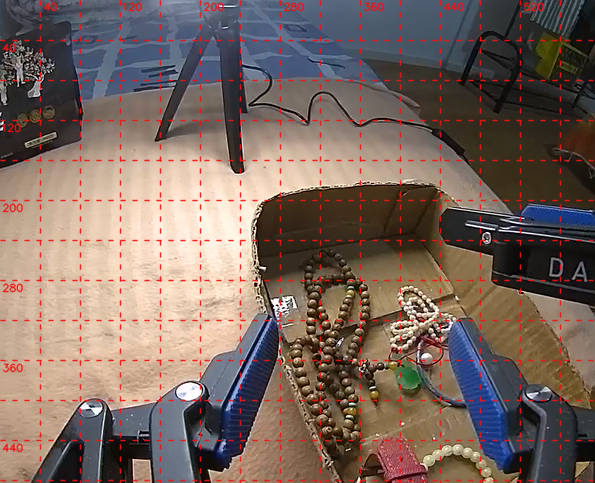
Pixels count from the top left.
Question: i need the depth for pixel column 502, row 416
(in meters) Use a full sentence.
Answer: From the viewpoint of this photo, pixel column 502, row 416 is 0.065 m away.

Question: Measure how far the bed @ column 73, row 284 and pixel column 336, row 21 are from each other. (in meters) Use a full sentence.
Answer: The distance from the bed @ column 73, row 284 to pixel column 336, row 21 is 1.717 m.

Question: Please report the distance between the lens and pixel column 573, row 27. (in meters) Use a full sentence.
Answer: Relative to the camera, pixel column 573, row 27 sits at a depth of 1.291 m.

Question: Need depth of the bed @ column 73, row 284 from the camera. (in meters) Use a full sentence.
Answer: The range from the camera to the bed @ column 73, row 284 is 0.249 m.

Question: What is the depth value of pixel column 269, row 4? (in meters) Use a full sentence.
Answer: Pixel column 269, row 4 sits 1.076 m from the camera.

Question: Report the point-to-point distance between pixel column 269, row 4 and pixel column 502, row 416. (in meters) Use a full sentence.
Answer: The segment joining pixel column 269, row 4 and pixel column 502, row 416 has a length of 1.363 m.

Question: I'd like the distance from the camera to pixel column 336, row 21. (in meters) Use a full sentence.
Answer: Looking through the camera, pixel column 336, row 21 is about 1.500 m away.

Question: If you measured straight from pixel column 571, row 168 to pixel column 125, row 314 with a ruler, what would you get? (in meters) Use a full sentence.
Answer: Measured point to point, pixel column 571, row 168 and pixel column 125, row 314 are 1.717 m apart.

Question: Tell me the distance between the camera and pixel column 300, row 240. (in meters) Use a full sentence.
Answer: From the viewpoint of this photo, pixel column 300, row 240 is 0.287 m away.

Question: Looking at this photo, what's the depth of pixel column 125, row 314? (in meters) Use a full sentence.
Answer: Pixel column 125, row 314 sits 0.241 m from the camera.

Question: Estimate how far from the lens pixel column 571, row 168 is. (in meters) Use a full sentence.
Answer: The camera depth at pixel column 571, row 168 is 1.219 m.

